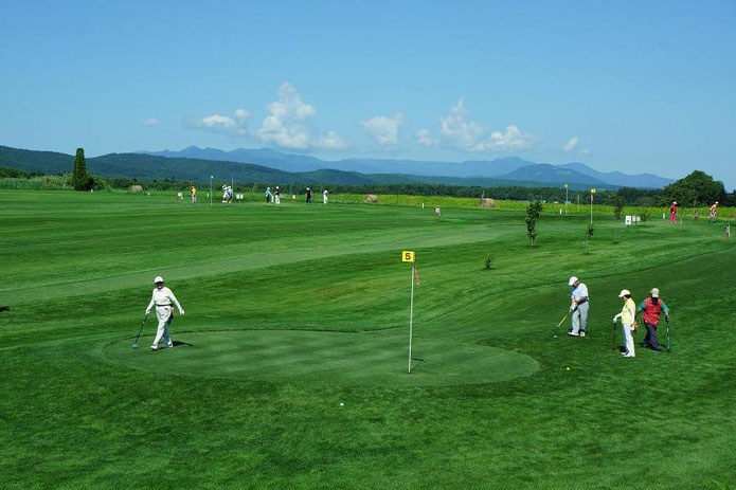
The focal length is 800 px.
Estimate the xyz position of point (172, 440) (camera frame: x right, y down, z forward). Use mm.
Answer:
(-4126, 4126, 16859)

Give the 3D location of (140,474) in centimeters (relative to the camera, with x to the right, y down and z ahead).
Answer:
(-427, 431, 1502)

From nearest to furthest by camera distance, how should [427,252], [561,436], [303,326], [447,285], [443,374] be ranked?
[561,436] → [443,374] → [303,326] → [447,285] → [427,252]

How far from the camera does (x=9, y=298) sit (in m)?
39.4

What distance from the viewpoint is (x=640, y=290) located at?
40.9 metres

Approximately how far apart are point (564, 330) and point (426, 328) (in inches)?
217

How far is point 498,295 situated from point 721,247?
2803 centimetres

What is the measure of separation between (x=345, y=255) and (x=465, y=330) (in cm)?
2525

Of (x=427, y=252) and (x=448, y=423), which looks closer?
(x=448, y=423)

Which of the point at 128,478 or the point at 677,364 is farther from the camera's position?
the point at 677,364

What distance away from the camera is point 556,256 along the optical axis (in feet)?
181

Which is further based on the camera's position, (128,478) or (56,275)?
(56,275)

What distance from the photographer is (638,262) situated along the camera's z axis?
51312mm

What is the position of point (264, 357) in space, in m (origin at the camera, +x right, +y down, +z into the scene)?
(-3.03, 3.28, 23.41)

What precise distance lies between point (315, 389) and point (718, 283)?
30.1 meters

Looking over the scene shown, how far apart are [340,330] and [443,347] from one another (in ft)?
17.1

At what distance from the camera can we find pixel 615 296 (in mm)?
39562

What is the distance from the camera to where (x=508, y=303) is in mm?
38562

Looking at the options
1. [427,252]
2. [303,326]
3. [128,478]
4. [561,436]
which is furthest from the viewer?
[427,252]

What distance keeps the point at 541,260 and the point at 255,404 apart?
37179mm

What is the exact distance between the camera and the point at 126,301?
4003 cm

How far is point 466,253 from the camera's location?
190 feet

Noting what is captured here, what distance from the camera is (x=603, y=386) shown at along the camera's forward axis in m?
21.9
